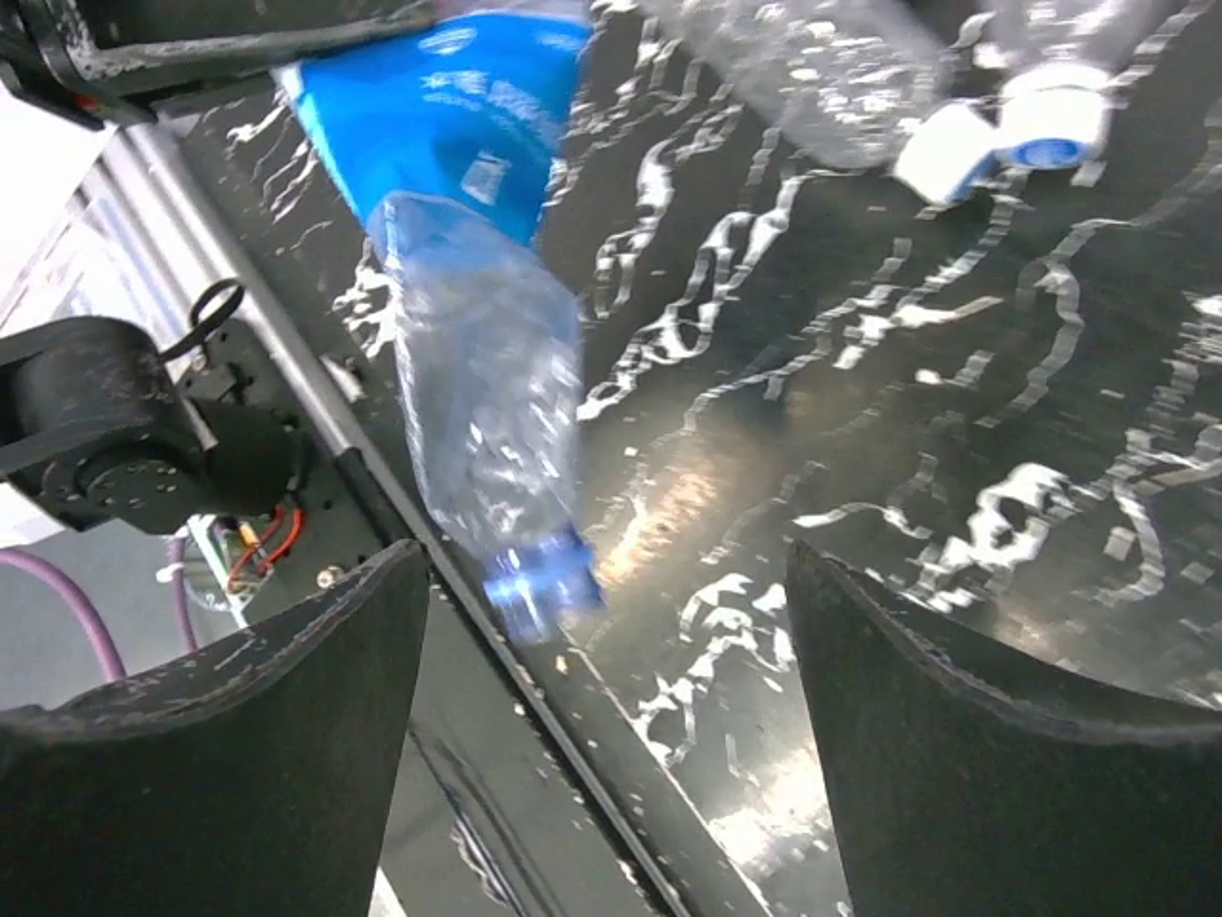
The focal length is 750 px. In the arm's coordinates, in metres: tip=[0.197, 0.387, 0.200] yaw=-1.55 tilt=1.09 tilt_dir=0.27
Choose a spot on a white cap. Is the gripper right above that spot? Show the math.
White cap: pixel (944, 157)
Where the gripper would land: (805, 577)
Gap right in the image ≈ 0.066 m
Gap up in the image ≈ 0.147 m
Image right, in the arm's axes = (cos(yaw), sin(yaw)) = (cos(-1.55), sin(-1.55)) = (0.021, -1.000)
Image up, in the arm's axes = (-sin(yaw), cos(yaw)) = (1.000, 0.021)
Move = gap right × image right + gap up × image up = 0.066 × (0.021, -1.000) + 0.147 × (1.000, 0.021) = (0.148, -0.063) m
Goal = tip + move = (0.197, 0.387) + (0.148, -0.063) = (0.345, 0.324) m
Distance to move = √(0.148² + (-0.063)²) = 0.161 m
Lined up (within 0.02 m)? 0.161 ≥ 0.02, so no
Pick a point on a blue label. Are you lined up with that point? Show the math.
Blue label: pixel (451, 113)
Where the gripper would land: (805, 577)
Gap right in the image ≈ -0.037 m
Gap up in the image ≈ 0.105 m
Image right, in the arm's axes = (cos(yaw), sin(yaw)) = (cos(-1.55), sin(-1.55)) = (0.021, -1.000)
Image up, in the arm's axes = (-sin(yaw), cos(yaw)) = (1.000, 0.021)
Move = gap right × image right + gap up × image up = -0.037 × (0.021, -1.000) + 0.105 × (1.000, 0.021) = (0.104, 0.039) m
Goal = tip + move = (0.197, 0.387) + (0.104, 0.039) = (0.301, 0.426) m
Distance to move = √(0.104² + 0.039²) = 0.111 m
Lined up (within 0.02 m)? 0.111 ≥ 0.02, so no
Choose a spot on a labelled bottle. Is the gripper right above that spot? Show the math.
Labelled bottle: pixel (1062, 48)
Where the gripper would land: (805, 577)
Gap right in the image ≈ 0.112 m
Gap up in the image ≈ 0.203 m
Image right, in the arm's axes = (cos(yaw), sin(yaw)) = (cos(-1.55), sin(-1.55)) = (0.021, -1.000)
Image up, in the arm's axes = (-sin(yaw), cos(yaw)) = (1.000, 0.021)
Move = gap right × image right + gap up × image up = 0.112 × (0.021, -1.000) + 0.203 × (1.000, 0.021) = (0.205, -0.108) m
Goal = tip + move = (0.197, 0.387) + (0.205, -0.108) = (0.402, 0.279) m
Distance to move = √(0.205² + (-0.108)²) = 0.232 m
Lined up (within 0.02 m)? 0.232 ≥ 0.02, so no
